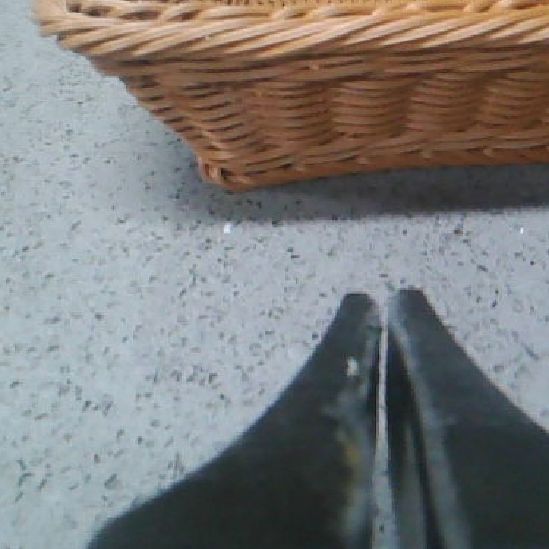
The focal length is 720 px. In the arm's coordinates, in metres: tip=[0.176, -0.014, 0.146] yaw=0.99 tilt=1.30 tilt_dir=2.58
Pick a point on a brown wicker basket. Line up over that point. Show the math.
Brown wicker basket: at (450, 71)
Spot straight below the gripper: (373, 523)
Gap right in the image ≈ 0.019 m
Gap up in the image ≈ 0.095 m
Image right, in the arm's axes = (cos(yaw), sin(yaw)) = (cos(0.99), sin(0.99)) = (0.549, 0.836)
Image up, in the arm's axes = (-sin(yaw), cos(yaw)) = (-0.836, 0.549)
Move = gap right * image right + gap up * image up = 0.019 * (0.549, 0.836) + 0.095 * (-0.836, 0.549) = (-0.069, 0.068) m
Target = tip + move = (0.176, -0.014) + (-0.069, 0.068) = (0.107, 0.054) m
Distance to move = sqrt((-0.069)^2 + 0.068^2) = 0.097 m
Already lined up (within 0.02 m)? 0.097 >= 0.02, so no
